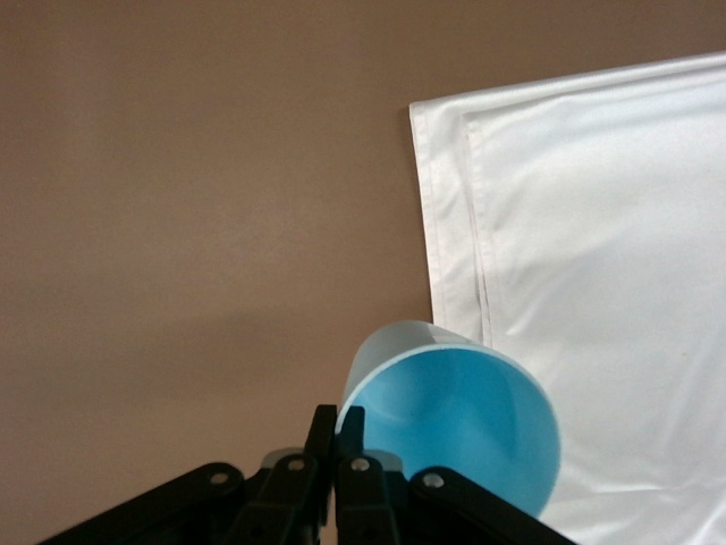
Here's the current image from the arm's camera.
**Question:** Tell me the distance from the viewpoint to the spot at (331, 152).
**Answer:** Around 37.9 centimeters

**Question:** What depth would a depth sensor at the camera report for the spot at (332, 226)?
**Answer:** Around 38.6 centimeters

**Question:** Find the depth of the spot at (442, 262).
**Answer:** Around 38.1 centimeters

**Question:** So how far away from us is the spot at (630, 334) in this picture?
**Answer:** Around 37.9 centimeters

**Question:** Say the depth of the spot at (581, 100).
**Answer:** Around 35.6 centimeters

